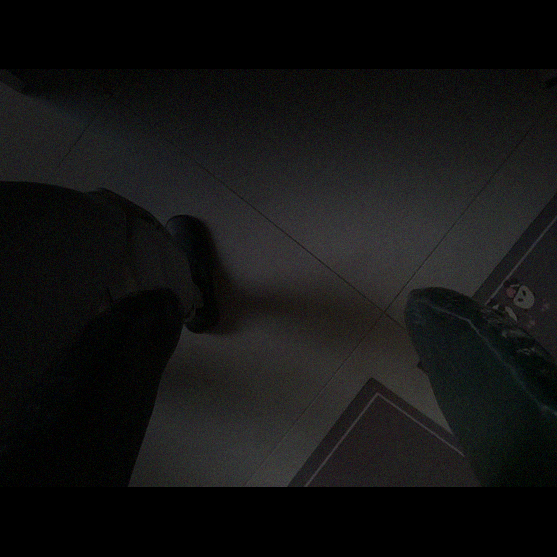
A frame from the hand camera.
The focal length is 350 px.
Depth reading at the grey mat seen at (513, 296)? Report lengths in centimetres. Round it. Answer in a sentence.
In camera coordinates, the grey mat seen at (513, 296) has a depth of 60 centimeters.
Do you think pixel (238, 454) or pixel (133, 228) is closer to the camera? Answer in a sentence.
Of the two, pixel (238, 454) and pixel (133, 228), the one nearest the camera is pixel (133, 228).
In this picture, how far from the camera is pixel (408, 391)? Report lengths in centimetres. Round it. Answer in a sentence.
The distance from the camera to pixel (408, 391) comes out to 63 centimeters.
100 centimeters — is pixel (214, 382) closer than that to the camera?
Yes.
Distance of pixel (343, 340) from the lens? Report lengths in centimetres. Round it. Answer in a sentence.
The z-distance from the camera to pixel (343, 340) is 62 centimeters.
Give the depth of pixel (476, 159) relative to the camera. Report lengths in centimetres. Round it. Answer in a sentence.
Seen from the camera, pixel (476, 159) lies at a depth of 59 centimeters.
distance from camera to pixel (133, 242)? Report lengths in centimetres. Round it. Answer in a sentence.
The range from the camera to pixel (133, 242) is 23 centimeters.
